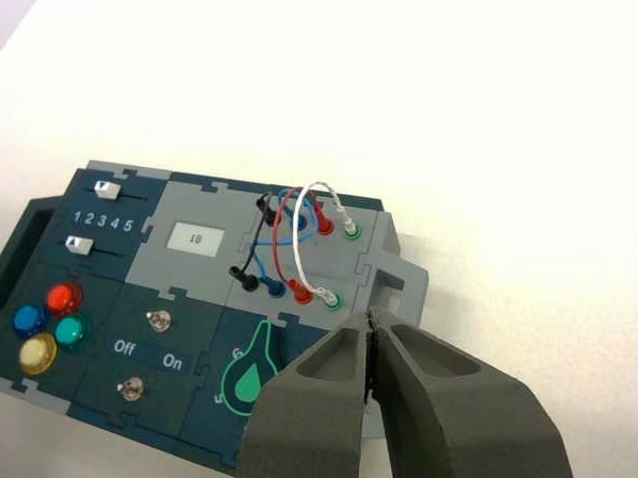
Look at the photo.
Question: How far back from the lens is the surface at <257, 270>? Round it.
Answer: About 36 centimeters.

Question: So how far away from us is the surface at <406, 252> in this picture? Round it.
Answer: About 43 centimeters.

Question: Say how far the surface at <257, 270> is from the surface at <612, 252>. Round it.
Answer: About 30 centimeters.

Question: Depth reading at the surface at <520, 282>? Round it.
Answer: About 39 centimeters.

Question: distance from the surface at <406, 252> to the surface at <320, 377>? Round it.
Answer: About 35 centimeters.

Question: What distance separates the surface at <612, 252> from the camera? Round it.
Answer: About 38 centimeters.

Question: What's the camera depth reading for the surface at <83, 227>? Round it.
Answer: About 43 centimeters.

Question: Which one's nearer, the surface at <586, 130> or the surface at <320, 377>?
Answer: The surface at <320, 377>.

